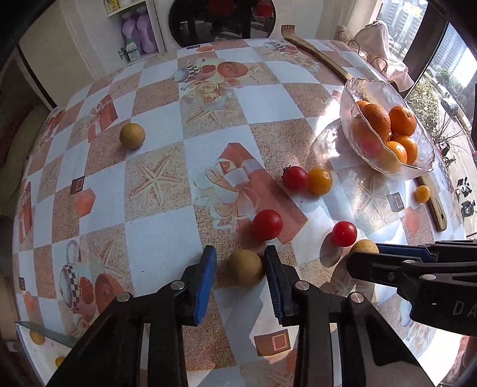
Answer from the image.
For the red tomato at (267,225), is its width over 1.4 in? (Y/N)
N.
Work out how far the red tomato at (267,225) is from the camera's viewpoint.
That's 4.7 in.
